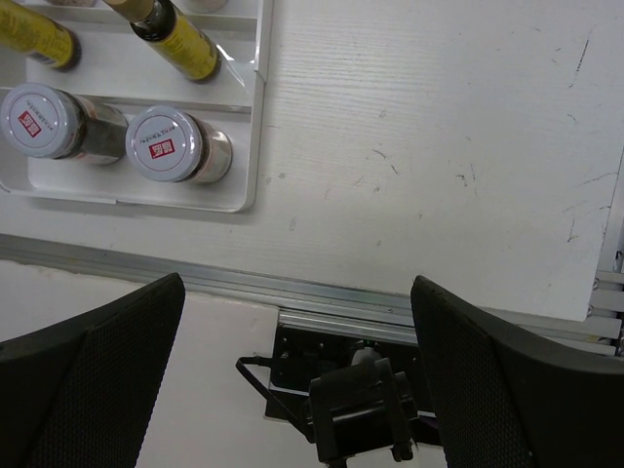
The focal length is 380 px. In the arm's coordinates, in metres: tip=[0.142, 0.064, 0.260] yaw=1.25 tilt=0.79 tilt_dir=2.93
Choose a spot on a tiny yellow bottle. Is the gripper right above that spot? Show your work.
Tiny yellow bottle: pixel (29, 33)
Going straight down, the gripper lands at: (333, 231)
Gap right in the picture ≈ -0.271 m
Gap up in the picture ≈ 0.179 m
Picture right, in the arm's axes = (cos(yaw), sin(yaw)) = (cos(1.25), sin(1.25)) = (0.315, 0.949)
Picture up, in the arm's axes = (-sin(yaw), cos(yaw)) = (-0.949, 0.315)
Move = gap right * picture right + gap up * picture up = -0.271 * (0.315, 0.949) + 0.179 * (-0.949, 0.315) = (-0.255, -0.201) m
Target = tip + move = (0.142, 0.064) + (-0.255, -0.201) = (-0.113, -0.137) m
Length of the move = sqrt((-0.255)^2 + (-0.201)^2) = 0.325 m
Lined up (within 0.02 m)? 0.325 >= 0.02, so no
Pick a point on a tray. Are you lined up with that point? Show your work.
Tray: pixel (122, 73)
Going straight down, the gripper lands at: (333, 231)
Gap right in the picture ≈ -0.224 m
Gap up in the picture ≈ 0.164 m
Picture right, in the arm's axes = (cos(yaw), sin(yaw)) = (cos(1.25), sin(1.25)) = (0.315, 0.949)
Picture up, in the arm's axes = (-sin(yaw), cos(yaw)) = (-0.949, 0.315)
Move = gap right * picture right + gap up * picture up = -0.224 * (0.315, 0.949) + 0.164 * (-0.949, 0.315) = (-0.226, -0.161) m
Target = tip + move = (0.142, 0.064) + (-0.226, -0.161) = (-0.084, -0.097) m
Length of the move = sqrt((-0.226)^2 + (-0.161)^2) = 0.277 m
Lined up (within 0.02 m)? 0.277 >= 0.02, so no
